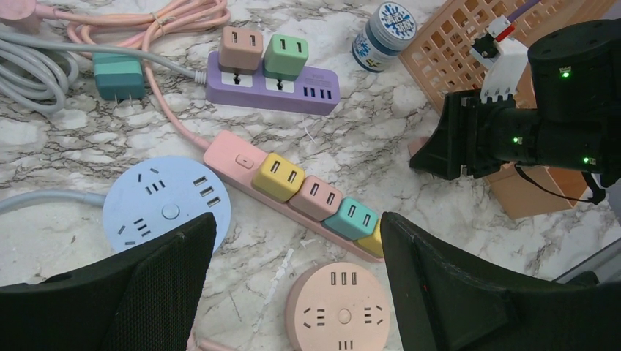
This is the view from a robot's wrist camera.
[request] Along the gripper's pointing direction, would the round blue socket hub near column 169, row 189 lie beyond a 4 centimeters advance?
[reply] yes
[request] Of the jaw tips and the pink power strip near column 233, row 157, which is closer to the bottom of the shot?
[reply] the jaw tips
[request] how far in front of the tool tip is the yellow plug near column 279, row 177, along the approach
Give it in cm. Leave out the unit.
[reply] 10.5
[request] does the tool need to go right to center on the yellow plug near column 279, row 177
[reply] no
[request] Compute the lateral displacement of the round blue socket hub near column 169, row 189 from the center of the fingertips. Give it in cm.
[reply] left: 12.5
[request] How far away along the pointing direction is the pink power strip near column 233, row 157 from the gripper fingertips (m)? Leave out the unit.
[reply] 0.145
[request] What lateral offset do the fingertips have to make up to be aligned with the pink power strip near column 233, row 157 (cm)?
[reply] left: 7.3
